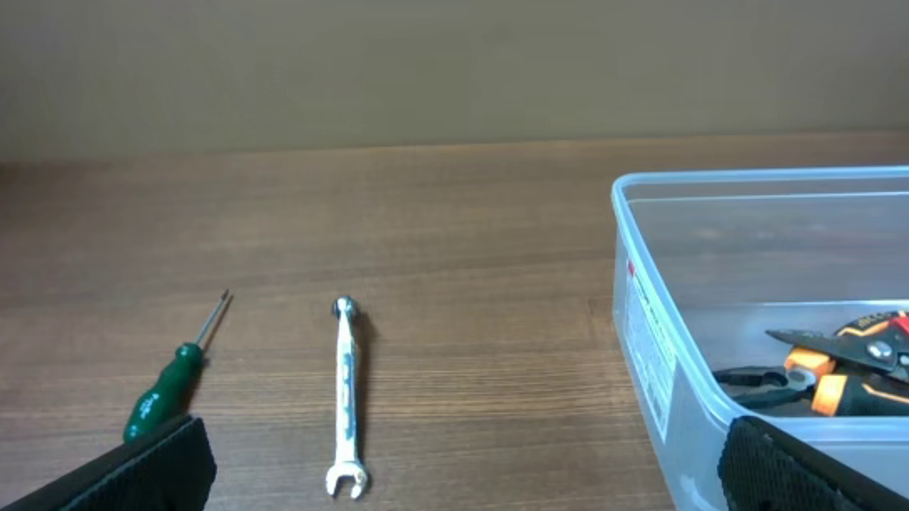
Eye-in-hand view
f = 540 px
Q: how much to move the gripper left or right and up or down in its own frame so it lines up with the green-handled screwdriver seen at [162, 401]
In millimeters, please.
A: 171 mm to the left and 135 mm down
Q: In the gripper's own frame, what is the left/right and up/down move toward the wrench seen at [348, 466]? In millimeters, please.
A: 61 mm to the left and 143 mm down
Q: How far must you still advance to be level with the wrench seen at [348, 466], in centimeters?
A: about 12.4 cm
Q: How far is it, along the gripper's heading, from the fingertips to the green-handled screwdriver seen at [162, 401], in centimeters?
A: about 16.0 cm
